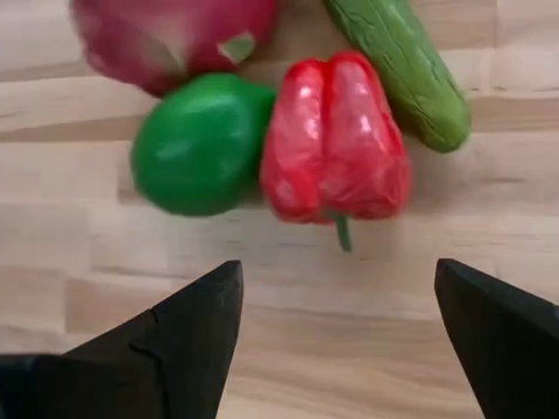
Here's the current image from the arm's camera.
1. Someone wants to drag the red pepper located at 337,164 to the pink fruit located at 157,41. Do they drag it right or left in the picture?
left
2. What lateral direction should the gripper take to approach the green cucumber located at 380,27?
right
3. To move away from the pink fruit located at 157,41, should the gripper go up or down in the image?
down
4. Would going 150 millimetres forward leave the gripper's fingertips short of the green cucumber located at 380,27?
No.
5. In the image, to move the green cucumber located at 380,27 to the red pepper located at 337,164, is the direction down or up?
down
